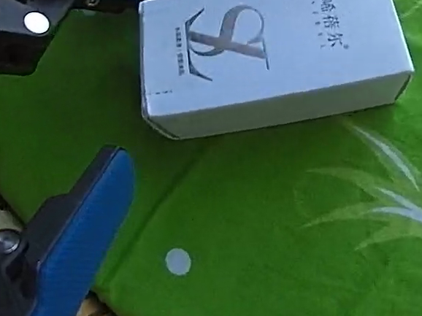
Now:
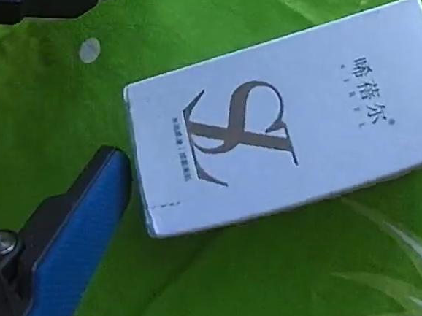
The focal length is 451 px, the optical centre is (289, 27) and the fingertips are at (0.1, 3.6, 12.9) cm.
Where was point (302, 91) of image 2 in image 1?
[279, 17]
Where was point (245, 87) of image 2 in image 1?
[236, 9]
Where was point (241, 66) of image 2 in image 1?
out of view
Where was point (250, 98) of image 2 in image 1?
[239, 17]
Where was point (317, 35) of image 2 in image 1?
out of view
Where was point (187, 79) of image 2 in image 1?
out of view
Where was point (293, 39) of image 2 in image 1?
out of view
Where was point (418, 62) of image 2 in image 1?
[373, 4]
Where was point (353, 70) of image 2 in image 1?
[320, 6]
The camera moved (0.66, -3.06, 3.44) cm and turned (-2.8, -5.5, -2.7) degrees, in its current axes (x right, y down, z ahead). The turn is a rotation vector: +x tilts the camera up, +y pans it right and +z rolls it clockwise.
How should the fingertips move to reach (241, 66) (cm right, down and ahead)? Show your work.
Match in image 1: out of view, so can't triangulate
Estimated depth ~ 11.4 cm
Right of the camera = (x - centre x) * depth / focal length = (241 - 289) * 11.4 / 451 = -1.2 cm
Down from the camera = (y - centre y) * depth / focal length = (66 - 27) * 11.4 / 451 = 1.0 cm
From the fingertips = (right, down, depth) - fingertips = (-1.2, 1.0, 11.4) - (0.1, 3.6, 12.9) = (-1.3, -2.6, -1.5) cm
Would closing now pinch that exact spot? no
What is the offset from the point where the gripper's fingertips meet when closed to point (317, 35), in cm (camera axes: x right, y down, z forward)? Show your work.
Match in image 1: out of view, so can't triangulate
Estimated depth ~ 11.6 cm
Right of the camera = (x - centre x) * depth / focal length = (317 - 289) * 11.6 / 451 = 0.7 cm
Down from the camera = (y - centre y) * depth / focal length = (35 - 27) * 11.6 / 451 = 0.2 cm
From the fingertips = (right, down, depth) - fingertips = (0.7, 0.2, 11.6) - (0.1, 3.6, 12.9) = (0.6, -3.4, -1.3) cm
Would closing now pinch that exact spot? no
